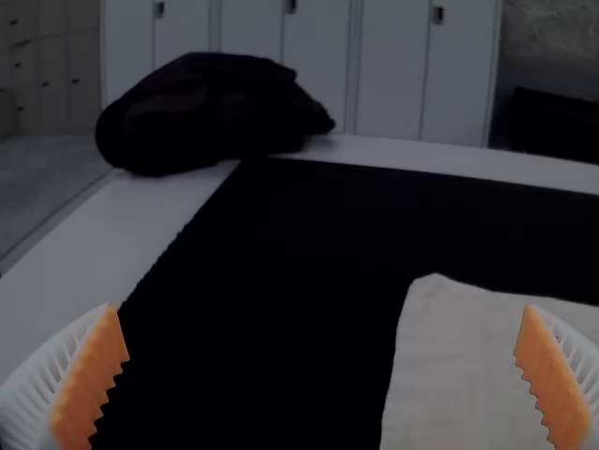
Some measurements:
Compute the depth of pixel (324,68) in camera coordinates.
339.8 centimetres.
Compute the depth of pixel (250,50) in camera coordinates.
340.5 centimetres.
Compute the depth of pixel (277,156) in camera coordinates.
95.8 centimetres.
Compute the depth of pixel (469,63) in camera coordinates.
323.2 centimetres.
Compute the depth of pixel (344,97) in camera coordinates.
347.7 centimetres.
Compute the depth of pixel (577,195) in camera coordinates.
83.8 centimetres.
